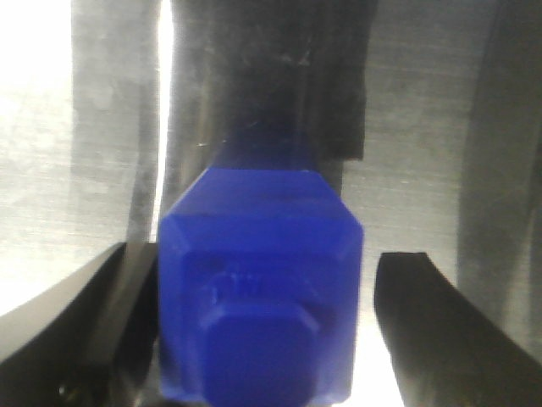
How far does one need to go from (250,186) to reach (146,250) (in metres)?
0.034

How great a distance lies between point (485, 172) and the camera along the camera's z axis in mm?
156

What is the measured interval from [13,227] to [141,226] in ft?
0.153

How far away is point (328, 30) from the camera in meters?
0.146

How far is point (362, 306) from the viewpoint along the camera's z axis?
6.57 inches

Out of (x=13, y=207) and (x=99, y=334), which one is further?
(x=13, y=207)

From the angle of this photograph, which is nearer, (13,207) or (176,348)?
(176,348)

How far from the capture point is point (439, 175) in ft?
0.512

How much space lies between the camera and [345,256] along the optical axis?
0.085 meters

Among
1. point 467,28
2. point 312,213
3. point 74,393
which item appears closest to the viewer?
point 74,393

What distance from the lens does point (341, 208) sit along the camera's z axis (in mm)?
100

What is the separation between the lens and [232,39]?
146 millimetres

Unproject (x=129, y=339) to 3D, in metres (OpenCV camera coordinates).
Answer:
(-0.026, 0.031, 0.084)

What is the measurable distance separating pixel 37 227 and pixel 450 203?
155mm

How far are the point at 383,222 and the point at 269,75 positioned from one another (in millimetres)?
69

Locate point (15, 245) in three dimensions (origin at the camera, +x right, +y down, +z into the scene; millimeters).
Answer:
(-92, 23, 158)

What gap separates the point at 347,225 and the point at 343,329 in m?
0.021

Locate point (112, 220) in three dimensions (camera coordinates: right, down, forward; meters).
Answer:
(-0.056, 0.014, 0.157)

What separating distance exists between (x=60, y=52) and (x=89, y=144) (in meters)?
0.033

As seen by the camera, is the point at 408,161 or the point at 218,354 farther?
the point at 408,161

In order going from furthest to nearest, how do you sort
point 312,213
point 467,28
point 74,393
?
1. point 467,28
2. point 312,213
3. point 74,393

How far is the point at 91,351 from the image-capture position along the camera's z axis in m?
0.074

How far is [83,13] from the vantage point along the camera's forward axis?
144 millimetres
